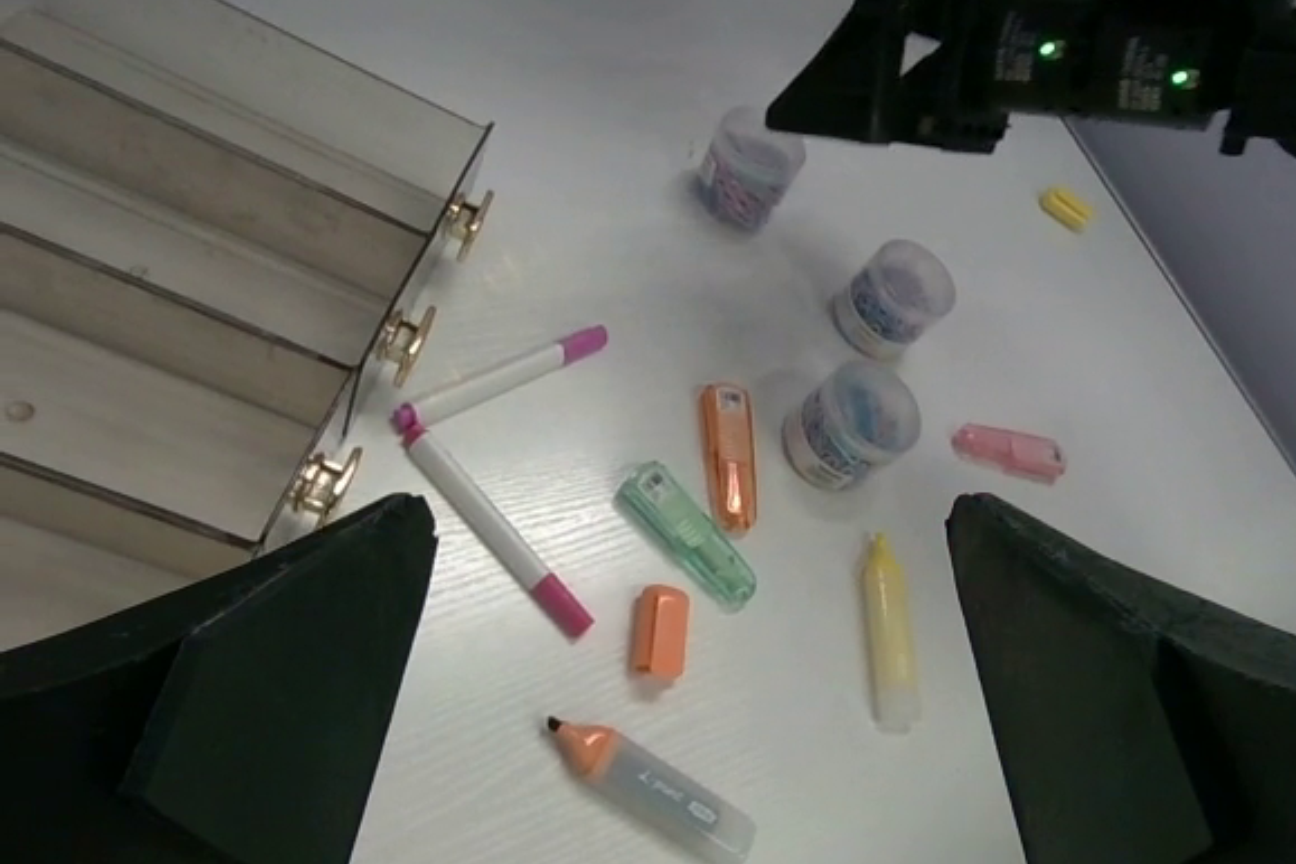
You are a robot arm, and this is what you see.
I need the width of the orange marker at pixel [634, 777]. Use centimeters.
Roughly 2.4 cm
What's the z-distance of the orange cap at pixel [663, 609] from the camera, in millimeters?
Roughly 407 mm
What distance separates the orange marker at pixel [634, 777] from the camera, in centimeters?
Roughly 36.7 cm
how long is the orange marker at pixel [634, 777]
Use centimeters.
Roughly 10.5 cm
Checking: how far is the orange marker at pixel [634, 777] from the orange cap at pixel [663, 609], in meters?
Roughly 0.074 m
